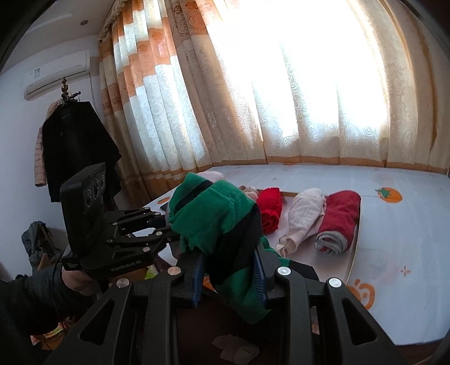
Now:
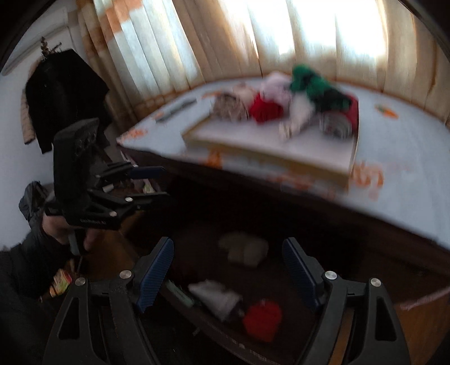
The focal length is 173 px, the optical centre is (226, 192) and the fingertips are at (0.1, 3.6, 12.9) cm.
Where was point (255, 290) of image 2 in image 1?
out of view
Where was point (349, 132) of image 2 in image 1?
[345, 247]
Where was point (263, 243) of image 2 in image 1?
[255, 348]
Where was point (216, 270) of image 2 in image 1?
[208, 361]
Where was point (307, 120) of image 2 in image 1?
[304, 236]
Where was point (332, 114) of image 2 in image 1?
[327, 234]
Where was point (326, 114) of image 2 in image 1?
[321, 235]
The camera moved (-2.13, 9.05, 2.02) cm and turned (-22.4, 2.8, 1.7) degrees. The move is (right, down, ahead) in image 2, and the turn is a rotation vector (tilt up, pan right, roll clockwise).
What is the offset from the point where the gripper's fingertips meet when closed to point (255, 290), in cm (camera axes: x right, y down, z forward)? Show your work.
In image 1: out of view, so can't triangulate
Depth by eye ≈ 26.2 cm
Right of the camera ≈ 4.9 cm
Down from the camera ≈ 16.9 cm
Offset = (right, down, depth) - fingertips = (4.9, 16.9, 26.2) - (0.1, 3.6, 12.9) = (4.8, 13.3, 13.3) cm
Between the fingers? no
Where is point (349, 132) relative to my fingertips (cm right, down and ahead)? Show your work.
In image 1: (345, 247)
Lens distortion: too large to triangulate
Depth by eye ≈ 21.6 cm
Right of the camera ≈ 19.9 cm
Down from the camera ≈ -9.8 cm
Offset = (right, down, depth) - fingertips = (19.9, -9.8, 21.6) - (0.1, 3.6, 12.9) = (19.8, -13.4, 8.7) cm
Between the fingers? no
